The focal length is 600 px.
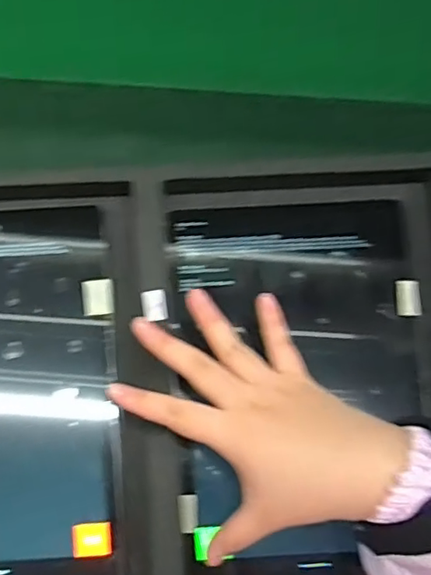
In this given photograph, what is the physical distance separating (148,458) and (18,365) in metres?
0.11

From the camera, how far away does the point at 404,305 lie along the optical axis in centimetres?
43.3

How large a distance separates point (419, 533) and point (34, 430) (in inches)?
9.33

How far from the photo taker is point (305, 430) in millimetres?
356

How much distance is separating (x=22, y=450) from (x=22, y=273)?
0.12 metres

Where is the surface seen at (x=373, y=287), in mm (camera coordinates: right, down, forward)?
(104, 3, 431)

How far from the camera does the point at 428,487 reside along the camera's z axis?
12.21 inches

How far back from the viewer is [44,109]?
559 millimetres

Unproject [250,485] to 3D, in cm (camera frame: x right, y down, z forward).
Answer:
(2.0, 11.6, 34.4)

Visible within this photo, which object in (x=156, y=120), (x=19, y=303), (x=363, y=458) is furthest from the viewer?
(x=156, y=120)

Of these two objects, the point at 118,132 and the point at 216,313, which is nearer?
the point at 216,313

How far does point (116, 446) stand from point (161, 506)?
1.97 inches

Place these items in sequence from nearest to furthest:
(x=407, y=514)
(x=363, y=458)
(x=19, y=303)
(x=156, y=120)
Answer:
(x=407, y=514) < (x=363, y=458) < (x=19, y=303) < (x=156, y=120)

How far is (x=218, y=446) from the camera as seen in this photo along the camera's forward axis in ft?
1.13

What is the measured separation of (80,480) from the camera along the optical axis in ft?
1.22

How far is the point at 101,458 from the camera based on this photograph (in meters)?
0.38

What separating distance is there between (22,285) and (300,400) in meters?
0.20

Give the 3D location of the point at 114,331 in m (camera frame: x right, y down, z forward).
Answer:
(-0.068, 0.030, 0.397)

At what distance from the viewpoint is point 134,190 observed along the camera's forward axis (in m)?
0.41

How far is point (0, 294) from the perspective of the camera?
0.40 meters

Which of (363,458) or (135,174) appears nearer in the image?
(363,458)

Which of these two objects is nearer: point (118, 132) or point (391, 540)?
point (391, 540)

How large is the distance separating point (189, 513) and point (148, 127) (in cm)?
35.7
